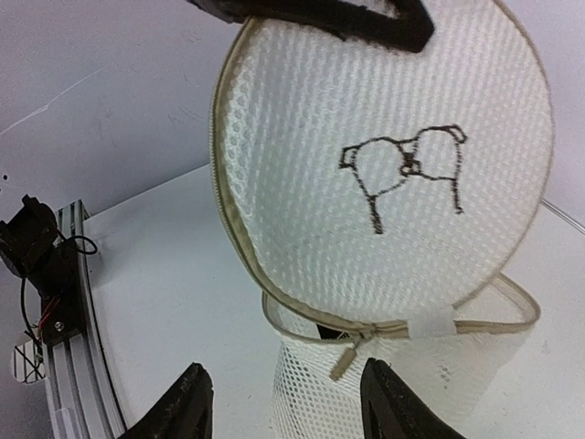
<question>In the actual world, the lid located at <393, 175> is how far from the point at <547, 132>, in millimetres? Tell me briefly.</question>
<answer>Between the lid located at <393, 175> and the point at <547, 132>, the distance is 82 millimetres.</answer>
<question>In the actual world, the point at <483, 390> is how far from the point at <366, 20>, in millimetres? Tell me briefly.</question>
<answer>Between the point at <483, 390> and the point at <366, 20>, the distance is 340 millimetres.</answer>
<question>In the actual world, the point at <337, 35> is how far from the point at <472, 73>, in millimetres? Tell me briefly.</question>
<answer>Between the point at <337, 35> and the point at <472, 73>, the distance is 56 millimetres.</answer>
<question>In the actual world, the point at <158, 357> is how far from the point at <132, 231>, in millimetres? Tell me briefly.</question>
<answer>Between the point at <158, 357> and the point at <132, 231>, the distance is 243 millimetres.</answer>
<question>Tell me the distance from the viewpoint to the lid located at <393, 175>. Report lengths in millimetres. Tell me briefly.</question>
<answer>The lid located at <393, 175> appears at a camera distance of 118 millimetres.</answer>
